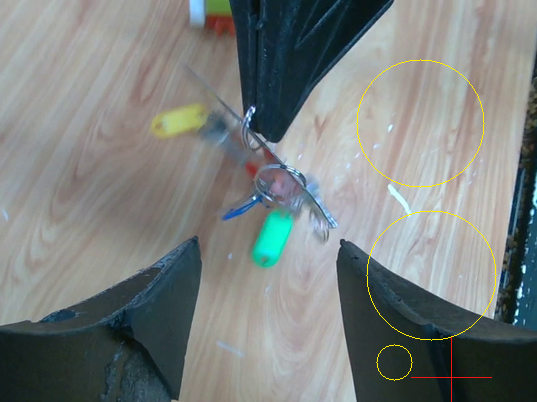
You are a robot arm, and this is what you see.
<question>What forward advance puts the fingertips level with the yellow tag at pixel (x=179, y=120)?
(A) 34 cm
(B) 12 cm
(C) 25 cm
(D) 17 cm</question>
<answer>D</answer>
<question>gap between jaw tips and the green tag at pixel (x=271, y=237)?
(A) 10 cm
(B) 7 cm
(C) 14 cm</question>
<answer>C</answer>
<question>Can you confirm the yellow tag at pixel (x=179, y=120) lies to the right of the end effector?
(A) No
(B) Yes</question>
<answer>A</answer>
